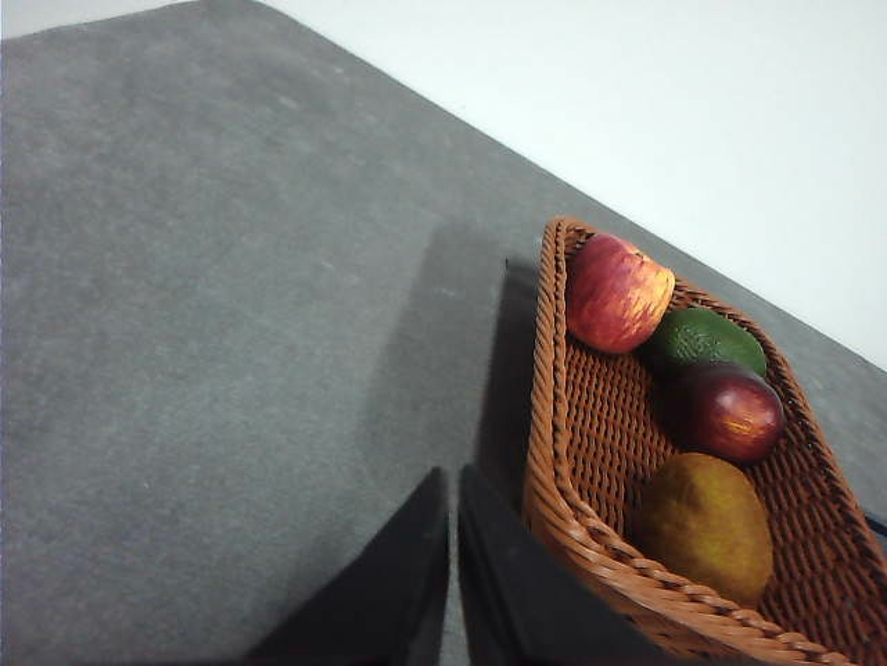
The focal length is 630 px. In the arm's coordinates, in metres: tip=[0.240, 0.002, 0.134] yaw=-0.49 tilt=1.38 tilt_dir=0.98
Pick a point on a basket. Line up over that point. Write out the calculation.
Basket: at (581, 458)
Where the gripper would land: below the picture
Gap right in the picture ≈ 0.123 m
Gap up in the picture ≈ 0.154 m
Picture right, in the arm's axes = (cos(yaw), sin(yaw)) = (cos(-0.49), sin(-0.49)) = (0.882, -0.471)
Picture up, in the arm's axes = (-sin(yaw), cos(yaw)) = (0.471, 0.882)
Move = gap right × picture right + gap up × picture up = 0.123 × (0.882, -0.471) + 0.154 × (0.471, 0.882) = (0.181, 0.078) m
Target = tip + move = (0.240, 0.002) + (0.181, 0.078) = (0.421, 0.080) m
Length of the move = √(0.181² + 0.078²) = 0.197 m
Lined up already (within 0.02 m)? 0.197 ≥ 0.02, so no
